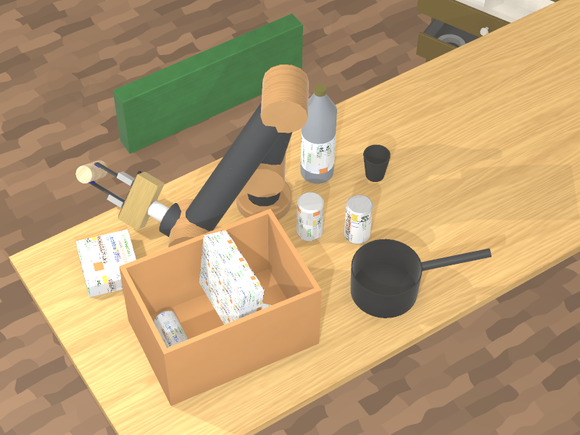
Range to the box at (104, 261) in cm? A rough figure will do. Return JSON.
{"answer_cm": 297}
The cup at (375, 162) — depth in cm? A rough figure will do. Return JSON.
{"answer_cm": 320}
the camera and the bottle at (319, 138) less than 200 centimetres apart? Return JSON.
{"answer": false}
The point at (342, 95) or the point at (388, 154), which one's closer? Return JSON.
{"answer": "point at (388, 154)"}
Please determine whether the point at (166, 180) is closer to the camera than the point at (263, 193). Return JSON.
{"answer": false}
Can you tell how far the pot at (394, 275) is from the camera in cm? A rough figure will do. Return JSON.
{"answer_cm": 300}
